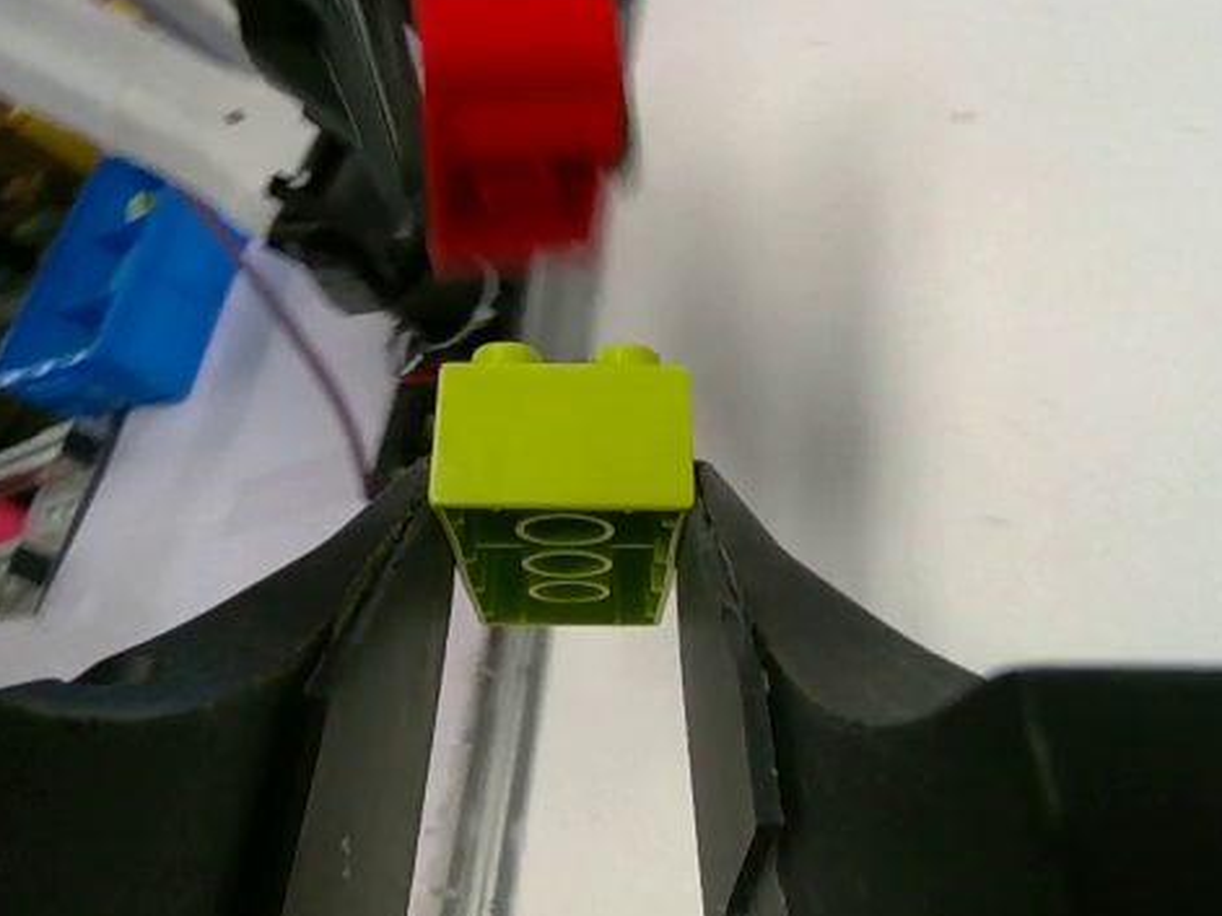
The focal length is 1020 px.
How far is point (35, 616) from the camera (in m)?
0.81
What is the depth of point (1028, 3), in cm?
47.6
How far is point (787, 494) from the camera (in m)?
0.42
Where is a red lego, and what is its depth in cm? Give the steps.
Location: (522, 55)
Edge pixels: (425, 121), (627, 107)
Size in the image = √((627 − 425)² + (121 − 107)²) = 202 px
Physical size ≈ 3.5 cm
Depth = focal length × physical size / size in the image = 1020 × 3.5 / 202 = 17.7 cm
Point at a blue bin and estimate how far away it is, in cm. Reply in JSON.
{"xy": [112, 328], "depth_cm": 78.3}
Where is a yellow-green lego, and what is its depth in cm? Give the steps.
Location: (564, 458)
Edge pixels: (431, 483), (694, 483)
Size in the image = 694 − 431 = 263 px
Physical size ≈ 3.1 cm
Depth = focal length × physical size / size in the image = 1020 × 3.1 / 263 = 12.0 cm
